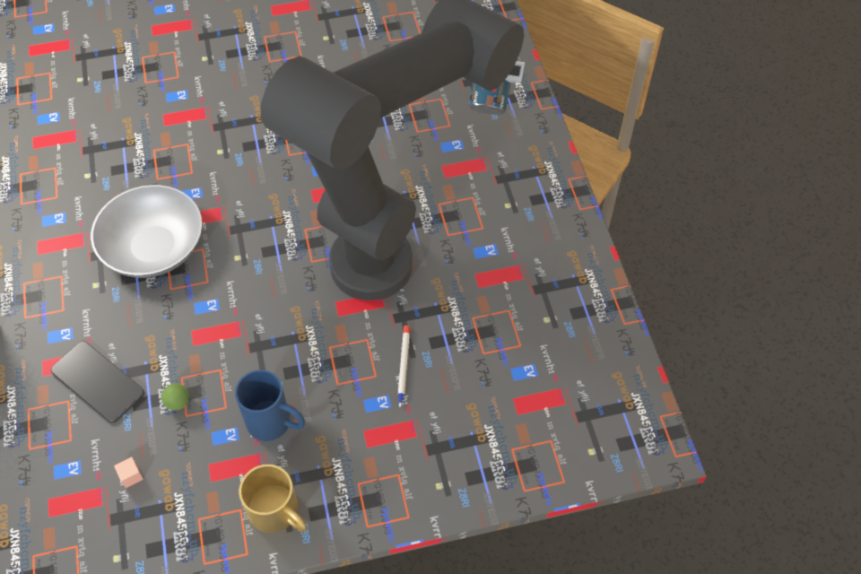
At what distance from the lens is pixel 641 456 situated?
1.610 metres

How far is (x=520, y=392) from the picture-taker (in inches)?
65.73

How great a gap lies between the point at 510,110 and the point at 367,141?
2.129ft

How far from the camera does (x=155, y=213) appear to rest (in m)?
1.846

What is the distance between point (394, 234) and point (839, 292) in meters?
1.678

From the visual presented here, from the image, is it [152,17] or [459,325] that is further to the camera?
[152,17]

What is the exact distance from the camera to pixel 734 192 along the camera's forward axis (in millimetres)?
3025

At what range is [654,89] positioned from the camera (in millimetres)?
3239

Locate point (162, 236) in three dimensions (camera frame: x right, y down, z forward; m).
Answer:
(-0.470, -0.089, 1.828)

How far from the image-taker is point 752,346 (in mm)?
2754

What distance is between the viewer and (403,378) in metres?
1.671

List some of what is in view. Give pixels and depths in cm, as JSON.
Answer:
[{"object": "ball", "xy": [175, 396], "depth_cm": 162.2}, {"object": "phone", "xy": [98, 381], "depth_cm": 167.2}]

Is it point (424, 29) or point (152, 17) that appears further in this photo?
point (152, 17)

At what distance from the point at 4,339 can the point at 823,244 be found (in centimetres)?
218.3

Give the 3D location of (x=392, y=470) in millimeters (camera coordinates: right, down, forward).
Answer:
(-59, 282, 1599)

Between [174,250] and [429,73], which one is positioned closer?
[429,73]

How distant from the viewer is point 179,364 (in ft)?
5.569

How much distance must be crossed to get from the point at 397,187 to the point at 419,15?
0.442m
